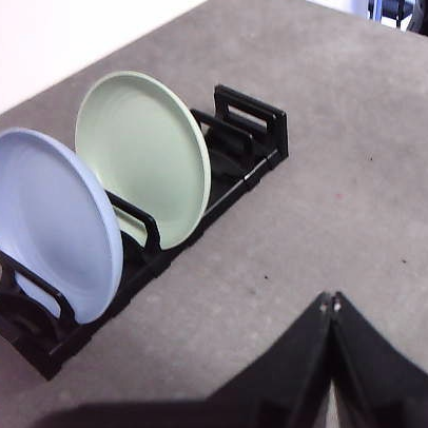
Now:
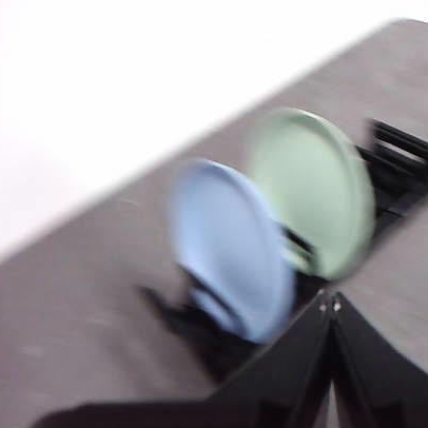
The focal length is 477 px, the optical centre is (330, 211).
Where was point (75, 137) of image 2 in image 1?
out of view
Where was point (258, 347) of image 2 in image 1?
[94, 328]
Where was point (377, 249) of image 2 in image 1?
[222, 214]
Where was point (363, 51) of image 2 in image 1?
[207, 15]
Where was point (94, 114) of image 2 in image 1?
out of view
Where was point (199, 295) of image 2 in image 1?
[18, 280]
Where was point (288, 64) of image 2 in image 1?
[123, 26]
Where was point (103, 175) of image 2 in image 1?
out of view
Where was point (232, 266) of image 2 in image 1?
[56, 243]
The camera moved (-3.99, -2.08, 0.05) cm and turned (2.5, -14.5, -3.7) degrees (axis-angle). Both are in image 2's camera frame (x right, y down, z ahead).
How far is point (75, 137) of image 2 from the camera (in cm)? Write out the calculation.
In image 1: out of view, so can't triangulate
Depth: about 71.6 cm
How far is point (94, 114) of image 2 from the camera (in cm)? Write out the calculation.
In image 1: out of view, so can't triangulate
Depth: about 72.2 cm
